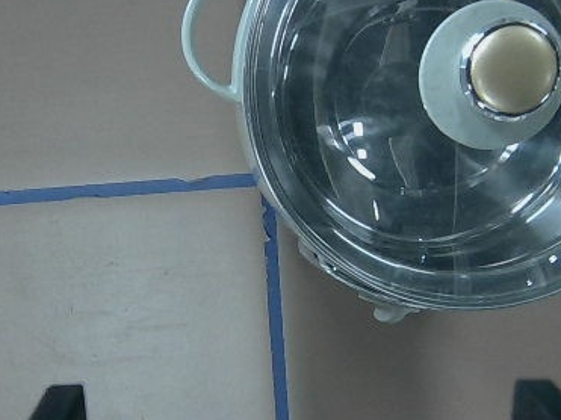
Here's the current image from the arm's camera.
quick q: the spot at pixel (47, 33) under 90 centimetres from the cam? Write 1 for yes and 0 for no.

1

